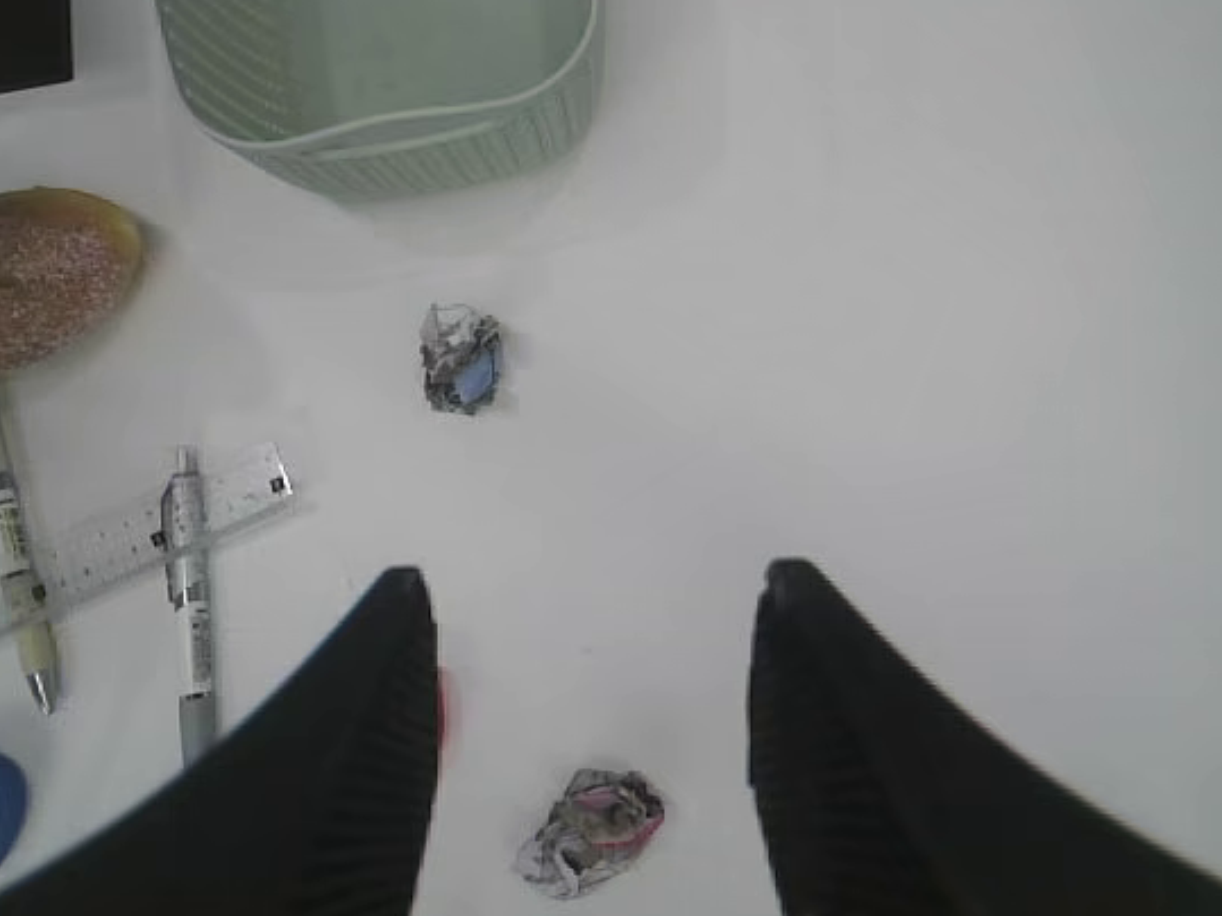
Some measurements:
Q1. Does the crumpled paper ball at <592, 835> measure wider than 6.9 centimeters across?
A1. No.

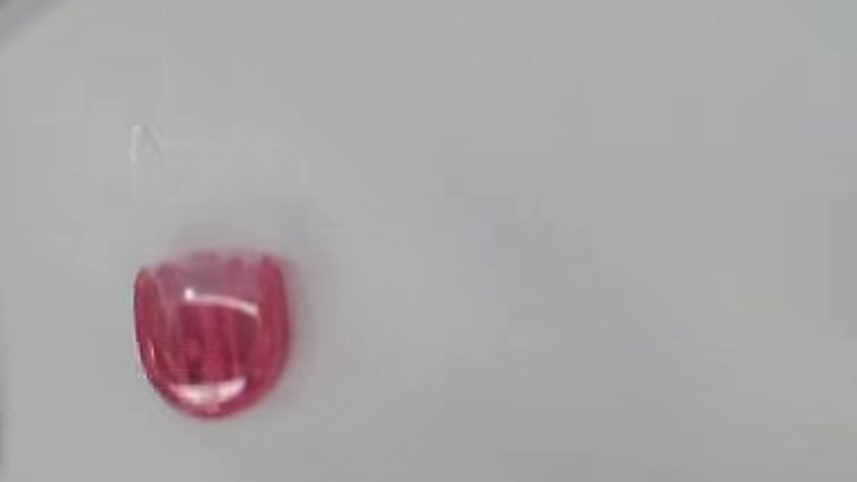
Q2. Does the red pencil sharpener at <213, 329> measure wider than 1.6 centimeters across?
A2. Yes.

